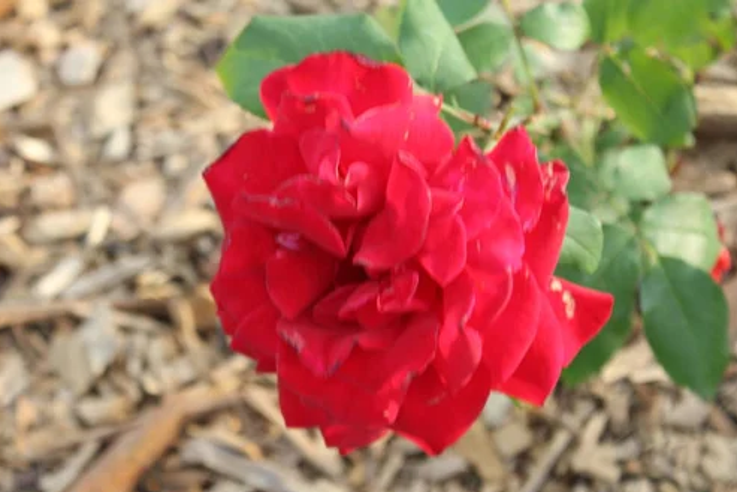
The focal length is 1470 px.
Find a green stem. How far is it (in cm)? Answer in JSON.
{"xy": [468, 117], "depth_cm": 33.3}
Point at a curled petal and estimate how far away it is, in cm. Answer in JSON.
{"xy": [338, 81], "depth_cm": 30.4}
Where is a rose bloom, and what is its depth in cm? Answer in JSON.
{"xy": [390, 259], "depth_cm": 28.6}
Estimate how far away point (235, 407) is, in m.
0.464
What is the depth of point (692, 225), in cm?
37.9
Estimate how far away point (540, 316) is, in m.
0.297
